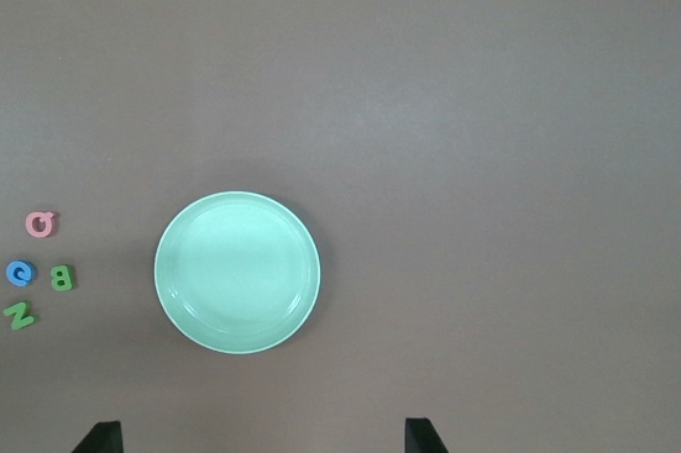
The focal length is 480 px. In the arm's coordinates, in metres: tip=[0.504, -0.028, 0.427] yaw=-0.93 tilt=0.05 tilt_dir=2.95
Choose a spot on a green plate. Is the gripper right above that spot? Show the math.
Green plate: pixel (236, 257)
Spot straight below the gripper: (295, 251)
Gap right in the picture ≈ -0.072 m
Gap up in the picture ≈ -0.008 m
Picture right, in the arm's axes = (cos(yaw), sin(yaw)) = (cos(-0.93), sin(-0.93)) = (0.598, -0.802)
Picture up, in the arm's axes = (-sin(yaw), cos(yaw)) = (0.802, 0.598)
Move = gap right × picture right + gap up × picture up = -0.072 × (0.598, -0.802) + (-0.008) × (0.802, 0.598) = (-0.049, 0.053) m
Goal = tip + move = (0.504, -0.028) + (-0.049, 0.053) = (0.455, 0.025) m
Distance to move = √((-0.049)² + 0.053²) = 0.072 m
Lined up (within 0.02 m)? 0.072 ≥ 0.02, so no
